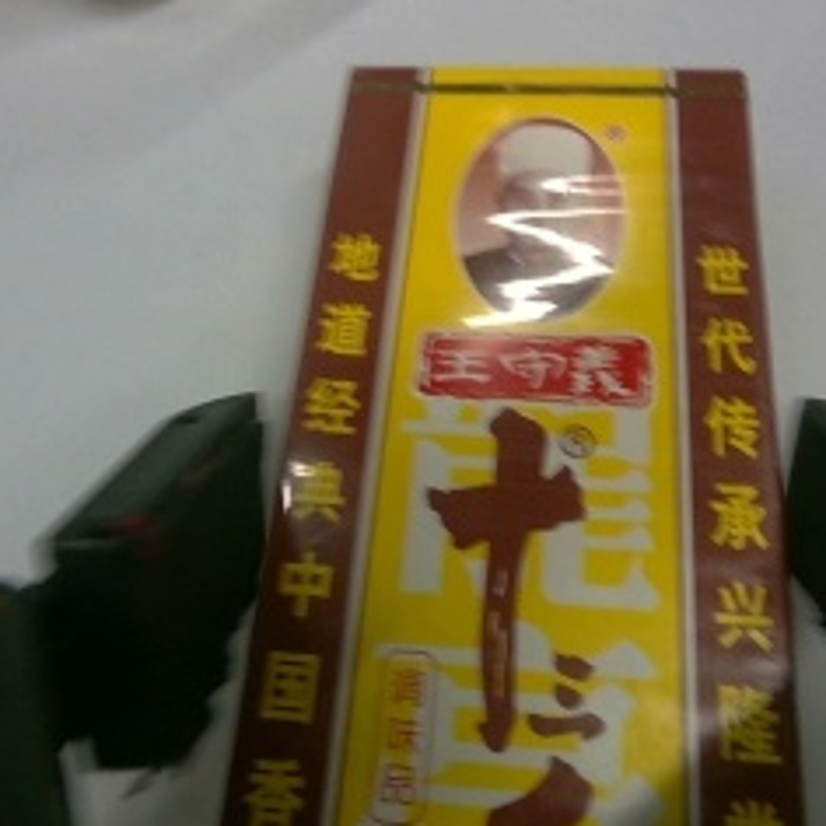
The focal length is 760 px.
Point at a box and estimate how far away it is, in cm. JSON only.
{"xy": [519, 677], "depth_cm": 8.0}
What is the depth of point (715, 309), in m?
0.095
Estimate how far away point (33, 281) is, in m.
0.132
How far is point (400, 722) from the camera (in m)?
0.079
